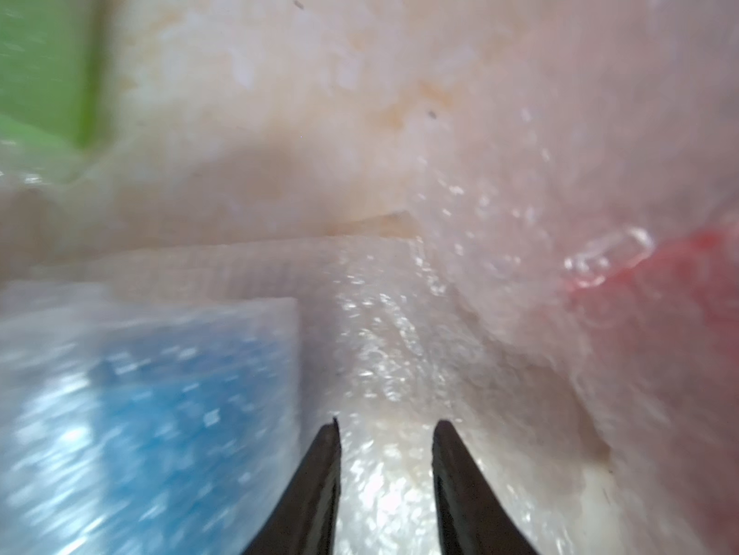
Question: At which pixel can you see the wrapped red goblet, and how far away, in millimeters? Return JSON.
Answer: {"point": [728, 360], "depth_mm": 99}

